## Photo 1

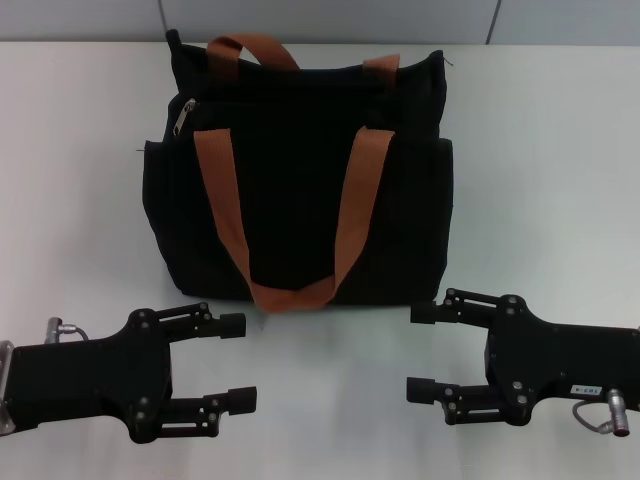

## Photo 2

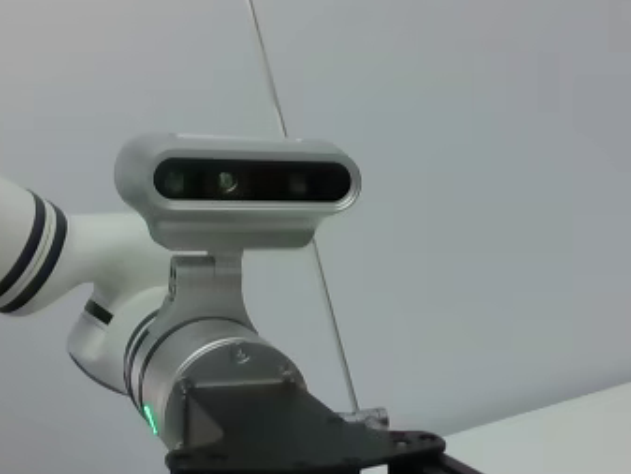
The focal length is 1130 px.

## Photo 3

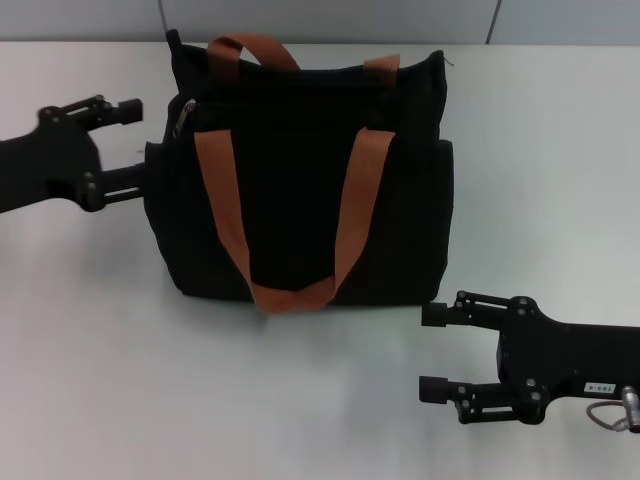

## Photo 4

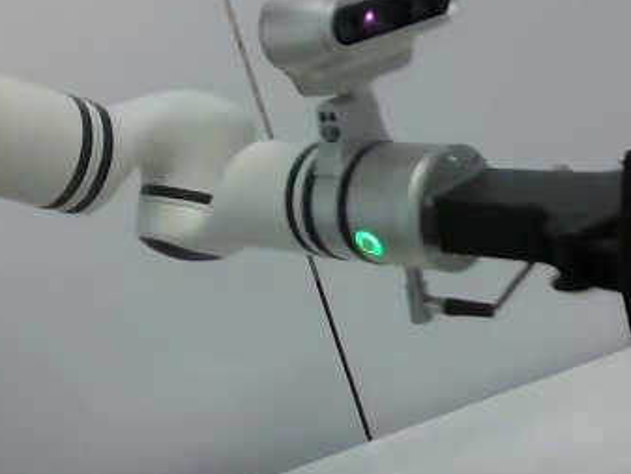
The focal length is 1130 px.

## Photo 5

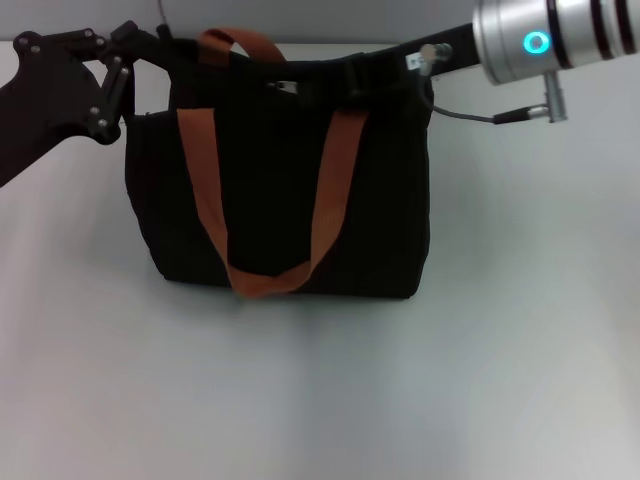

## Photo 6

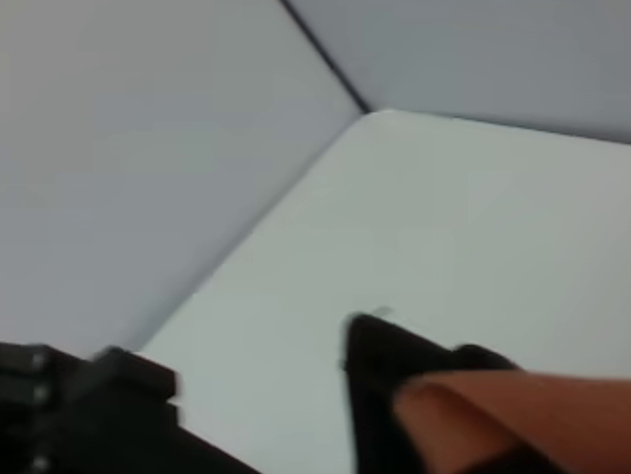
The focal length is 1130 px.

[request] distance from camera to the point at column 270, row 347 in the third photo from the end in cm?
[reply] 83.5cm
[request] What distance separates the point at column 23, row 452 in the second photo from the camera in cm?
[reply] 81.5cm
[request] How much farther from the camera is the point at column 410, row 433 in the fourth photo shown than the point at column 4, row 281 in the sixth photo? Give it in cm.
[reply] 12.4cm
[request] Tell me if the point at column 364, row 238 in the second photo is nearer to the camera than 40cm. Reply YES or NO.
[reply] NO
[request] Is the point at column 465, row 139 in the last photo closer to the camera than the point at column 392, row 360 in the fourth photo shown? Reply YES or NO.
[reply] YES
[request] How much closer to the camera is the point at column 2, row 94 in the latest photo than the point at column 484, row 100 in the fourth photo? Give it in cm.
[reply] 16.5cm
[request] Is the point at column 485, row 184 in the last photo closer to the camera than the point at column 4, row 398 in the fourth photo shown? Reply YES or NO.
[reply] YES
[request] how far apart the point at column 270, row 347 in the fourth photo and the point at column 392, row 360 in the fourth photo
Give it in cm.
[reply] 9.2cm
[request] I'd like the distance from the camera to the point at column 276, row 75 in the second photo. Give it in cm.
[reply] 81.7cm
